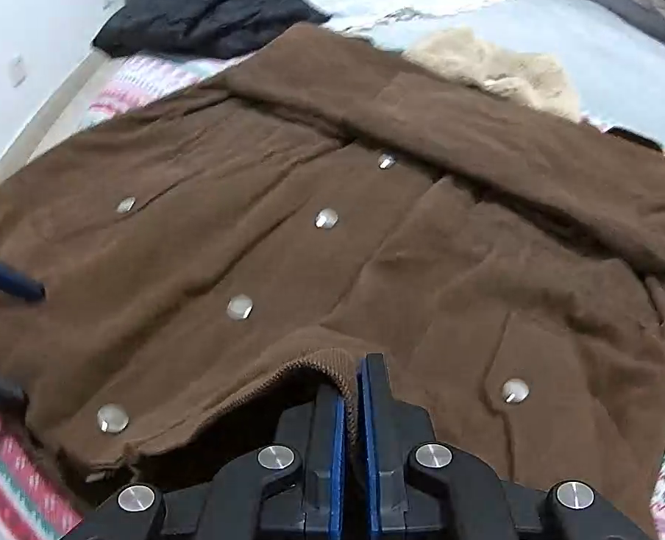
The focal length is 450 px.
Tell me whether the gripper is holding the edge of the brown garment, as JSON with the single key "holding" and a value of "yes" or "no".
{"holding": "yes"}

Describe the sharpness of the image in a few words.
Slightly soft and blurry

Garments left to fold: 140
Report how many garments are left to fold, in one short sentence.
There are 140 garments left to fold.

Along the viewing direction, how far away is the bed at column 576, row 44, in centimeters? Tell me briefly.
Close to 85.4 centimetres.

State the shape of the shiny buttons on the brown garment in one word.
Round

